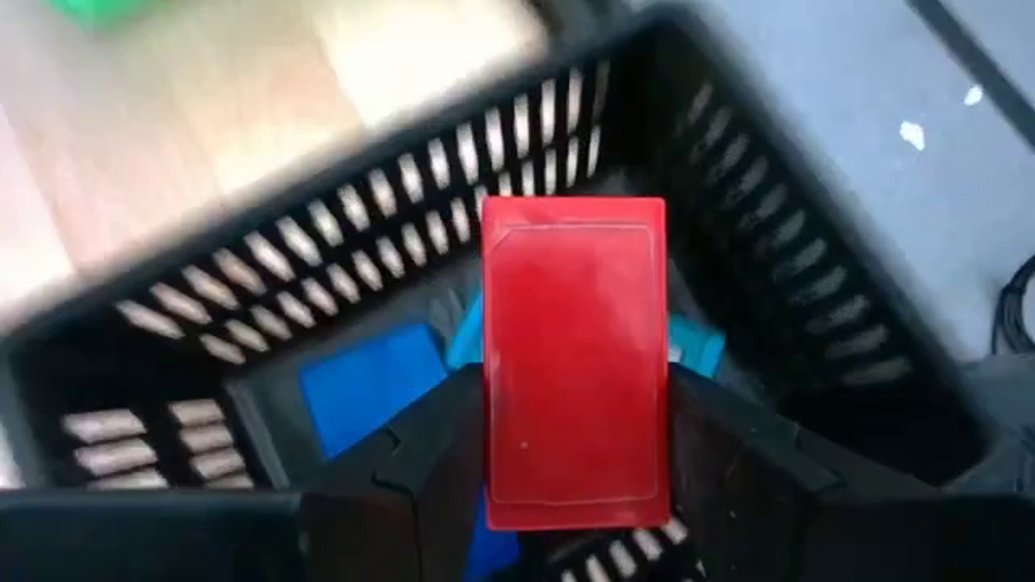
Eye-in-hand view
Operator: The red rectangular block: how wide (mm)? Roughly is fine. Leave out the unit.
Robot: 33
Operator: I want to know how far the red rectangular block is from the camera. [mm] Roughly is fine. Leave out the unit.
Robot: 93
